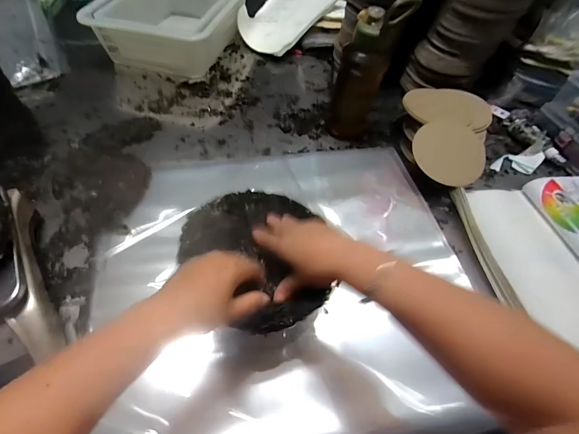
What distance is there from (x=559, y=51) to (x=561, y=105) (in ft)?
0.351

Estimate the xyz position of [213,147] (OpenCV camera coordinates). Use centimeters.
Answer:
(-16.9, -14.8, 66.7)

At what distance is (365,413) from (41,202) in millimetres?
725

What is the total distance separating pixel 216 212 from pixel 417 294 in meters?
0.267

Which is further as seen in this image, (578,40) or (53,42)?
(53,42)

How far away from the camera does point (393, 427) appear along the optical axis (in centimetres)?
54.1

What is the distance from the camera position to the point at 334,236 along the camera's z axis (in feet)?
1.185

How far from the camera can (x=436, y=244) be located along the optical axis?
0.572 meters

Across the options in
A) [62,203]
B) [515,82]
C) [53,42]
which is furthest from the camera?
[53,42]

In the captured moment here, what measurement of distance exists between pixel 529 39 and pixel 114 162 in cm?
89.9

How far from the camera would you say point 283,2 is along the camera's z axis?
102.9cm

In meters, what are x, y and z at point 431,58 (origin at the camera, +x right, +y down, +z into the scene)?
(0.314, -0.355, 0.738)

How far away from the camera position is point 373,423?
0.558 metres

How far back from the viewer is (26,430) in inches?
6.92

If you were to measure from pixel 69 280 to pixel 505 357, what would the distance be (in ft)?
1.872

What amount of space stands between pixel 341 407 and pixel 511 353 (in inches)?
17.07

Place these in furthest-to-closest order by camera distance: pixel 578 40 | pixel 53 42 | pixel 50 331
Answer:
pixel 53 42
pixel 578 40
pixel 50 331

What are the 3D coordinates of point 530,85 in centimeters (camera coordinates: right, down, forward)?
(52.8, -29.0, 74.2)

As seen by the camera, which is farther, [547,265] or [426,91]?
[426,91]

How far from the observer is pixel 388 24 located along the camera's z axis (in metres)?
0.540

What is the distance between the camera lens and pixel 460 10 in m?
0.692

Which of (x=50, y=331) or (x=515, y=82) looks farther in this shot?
(x=515, y=82)

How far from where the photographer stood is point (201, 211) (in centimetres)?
42.0
